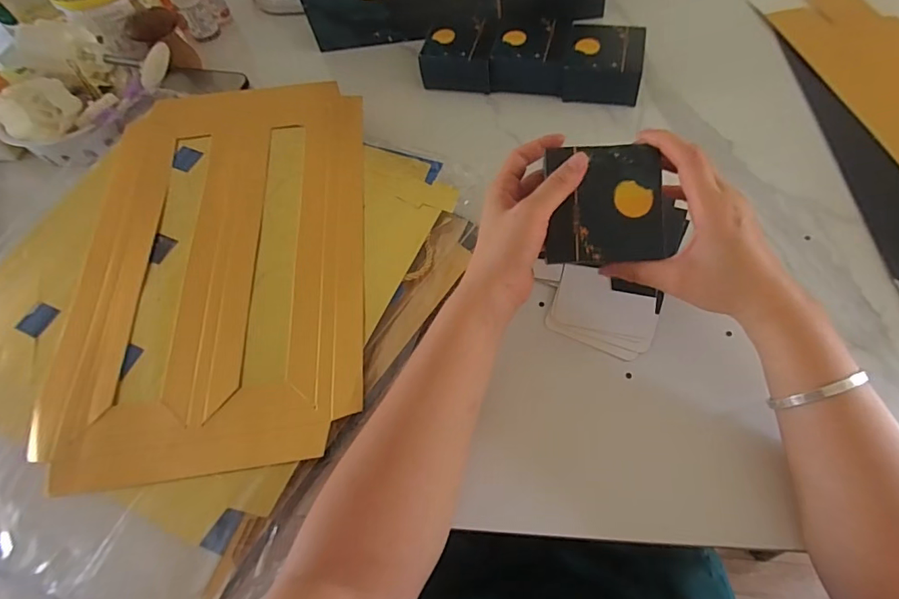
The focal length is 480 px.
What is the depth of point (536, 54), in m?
0.545
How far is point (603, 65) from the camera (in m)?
0.532
